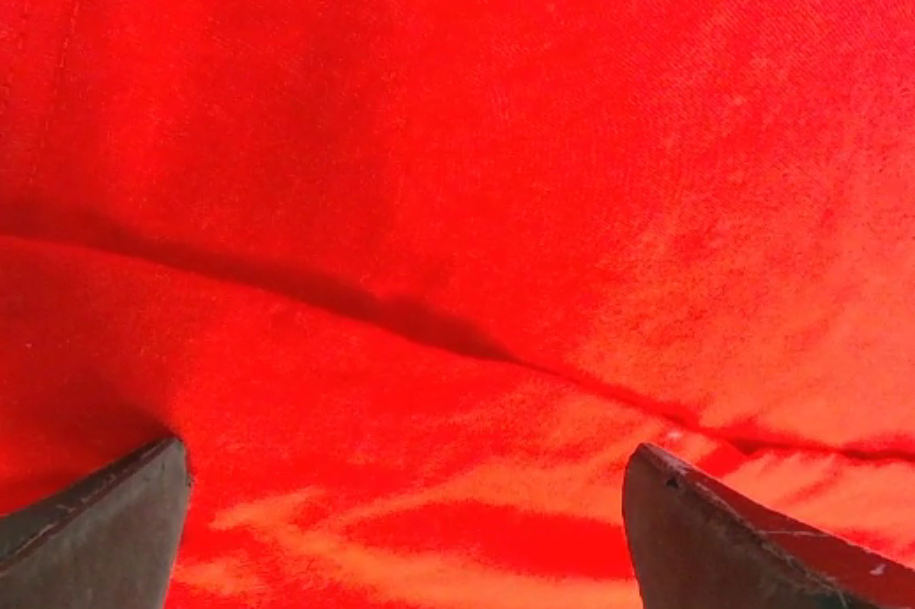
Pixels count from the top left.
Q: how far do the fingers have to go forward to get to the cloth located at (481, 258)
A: 30 mm.
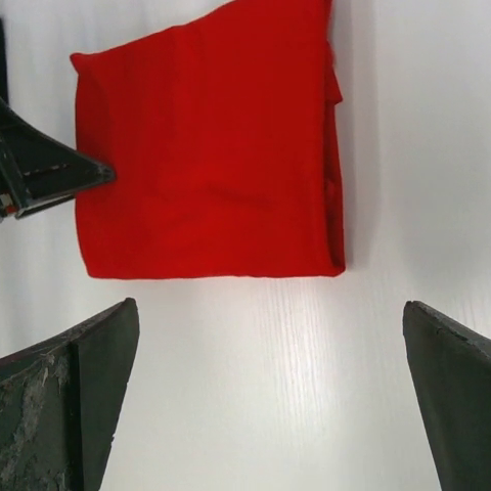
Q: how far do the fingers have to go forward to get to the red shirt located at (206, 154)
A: 214 mm.
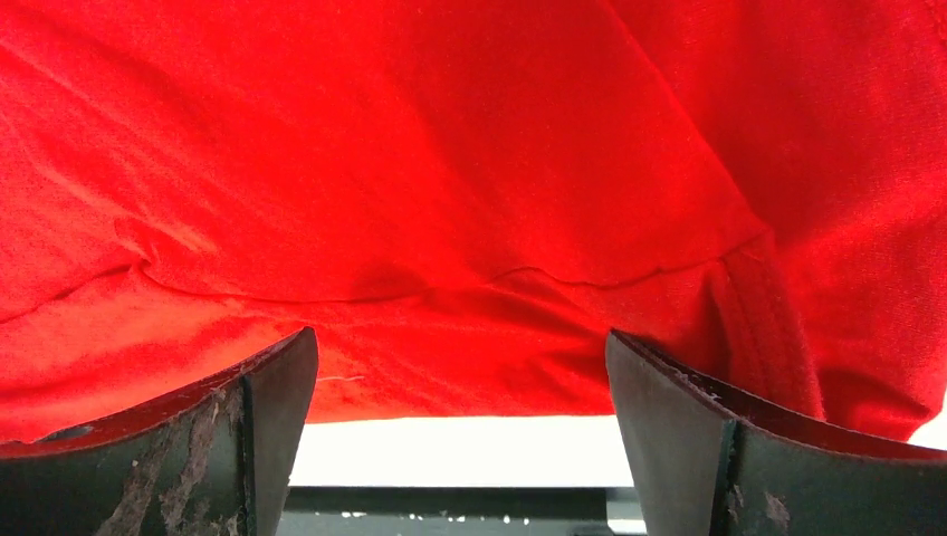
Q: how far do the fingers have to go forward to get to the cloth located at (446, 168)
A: 22 mm.
